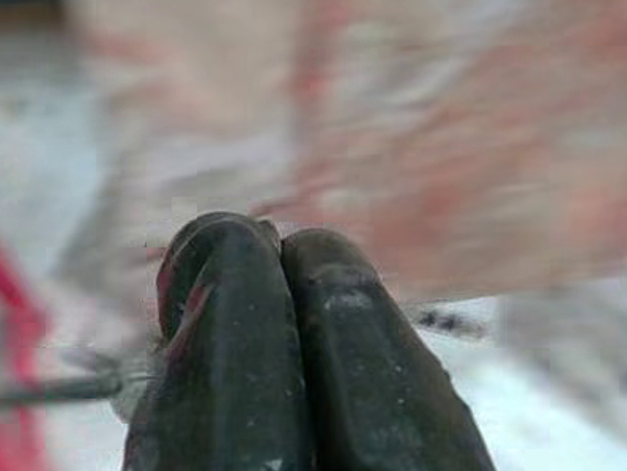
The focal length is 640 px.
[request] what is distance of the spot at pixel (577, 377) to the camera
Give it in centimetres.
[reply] 83 centimetres
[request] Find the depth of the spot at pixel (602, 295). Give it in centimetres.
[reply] 89 centimetres
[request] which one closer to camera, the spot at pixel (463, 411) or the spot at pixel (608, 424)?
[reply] the spot at pixel (463, 411)
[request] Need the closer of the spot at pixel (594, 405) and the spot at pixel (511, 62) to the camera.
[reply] the spot at pixel (511, 62)
